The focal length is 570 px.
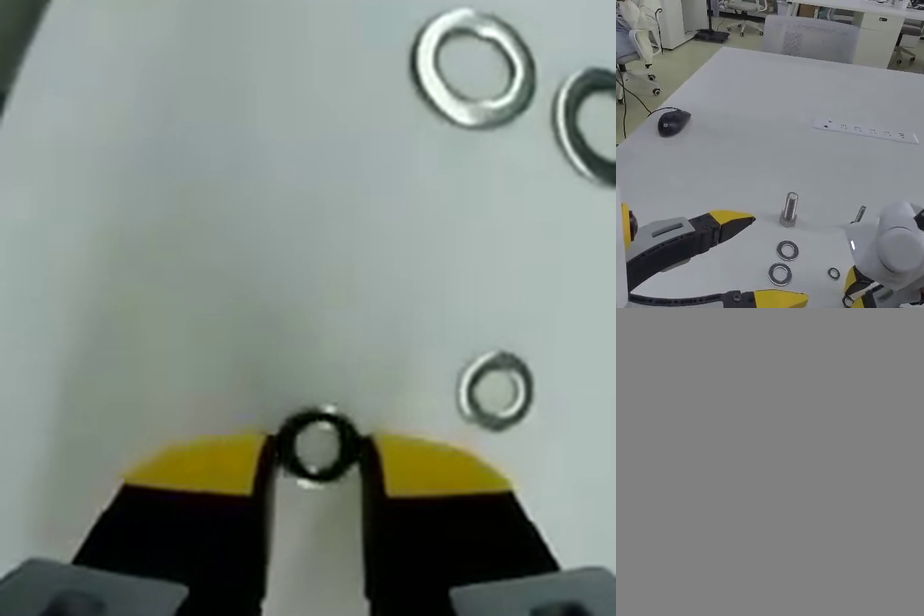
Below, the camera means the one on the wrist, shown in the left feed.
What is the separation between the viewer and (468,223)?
0.434 ft

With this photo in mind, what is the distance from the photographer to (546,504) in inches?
5.01

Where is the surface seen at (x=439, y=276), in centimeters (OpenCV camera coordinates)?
(3.0, -0.7, 13.1)

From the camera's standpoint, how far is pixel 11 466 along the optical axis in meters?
0.126

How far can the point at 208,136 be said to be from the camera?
133 millimetres

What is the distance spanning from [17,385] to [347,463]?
0.264 ft

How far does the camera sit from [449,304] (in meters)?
0.131

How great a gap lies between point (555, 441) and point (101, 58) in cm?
15.2

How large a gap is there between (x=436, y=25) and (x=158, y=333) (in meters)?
0.106

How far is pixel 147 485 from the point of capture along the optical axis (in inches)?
3.55

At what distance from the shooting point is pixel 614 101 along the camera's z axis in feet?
0.444

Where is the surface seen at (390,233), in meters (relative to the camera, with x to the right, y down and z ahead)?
(0.019, -0.017, 0.132)

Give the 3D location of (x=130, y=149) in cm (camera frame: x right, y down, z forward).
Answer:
(-4.4, -3.8, 13.3)

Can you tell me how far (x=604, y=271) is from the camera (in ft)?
0.433

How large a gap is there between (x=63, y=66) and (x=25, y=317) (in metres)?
0.068

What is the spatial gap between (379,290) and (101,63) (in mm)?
93

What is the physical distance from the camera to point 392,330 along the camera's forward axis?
130 mm

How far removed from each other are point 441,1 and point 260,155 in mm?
67
